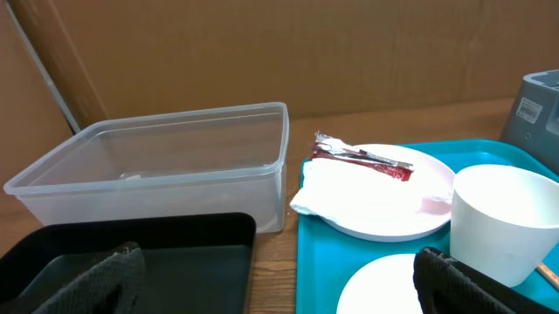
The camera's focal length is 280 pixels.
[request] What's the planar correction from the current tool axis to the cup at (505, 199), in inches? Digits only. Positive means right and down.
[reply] [7.5, 2.5]
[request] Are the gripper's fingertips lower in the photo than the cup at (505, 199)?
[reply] yes
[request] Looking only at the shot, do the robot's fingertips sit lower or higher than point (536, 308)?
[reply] higher
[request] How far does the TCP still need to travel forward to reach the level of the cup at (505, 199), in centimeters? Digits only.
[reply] 12.6
